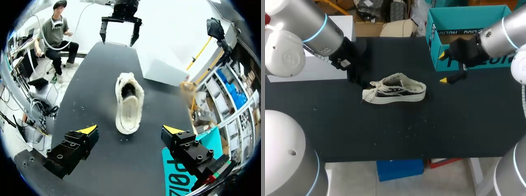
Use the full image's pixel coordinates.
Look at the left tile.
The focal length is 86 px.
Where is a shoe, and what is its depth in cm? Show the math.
Pixel: (129, 102)
Edge pixels: (117, 103), (143, 103)
Span in the image = 143 − 117 = 26 px
Actual span ≈ 8.8 cm
Distance = focal length × actual span ÷ span in the image = 86 × 8.8 ÷ 26 = 29.1 cm
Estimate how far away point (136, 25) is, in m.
0.213
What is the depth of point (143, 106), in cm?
38.0
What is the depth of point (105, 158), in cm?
21.2
